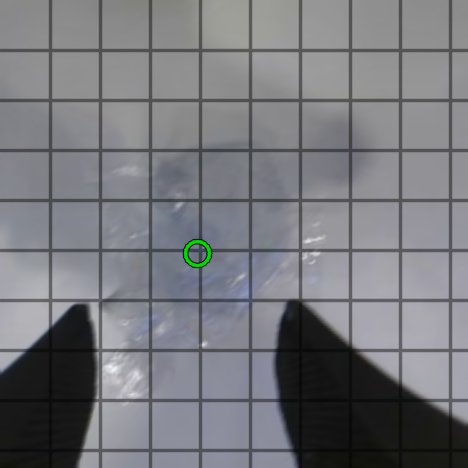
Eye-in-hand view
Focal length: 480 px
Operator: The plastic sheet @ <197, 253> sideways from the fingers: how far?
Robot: 0.6 cm right.
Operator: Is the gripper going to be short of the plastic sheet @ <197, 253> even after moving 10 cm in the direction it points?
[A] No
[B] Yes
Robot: [A]
